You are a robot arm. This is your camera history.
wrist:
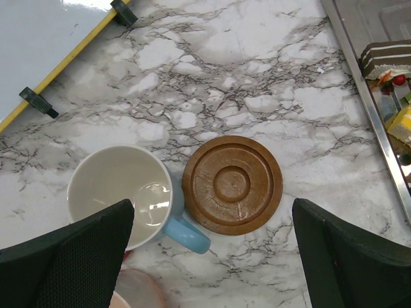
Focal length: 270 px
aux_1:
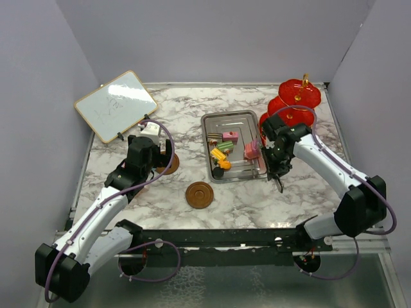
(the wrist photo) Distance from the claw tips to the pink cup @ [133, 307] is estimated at 121mm.
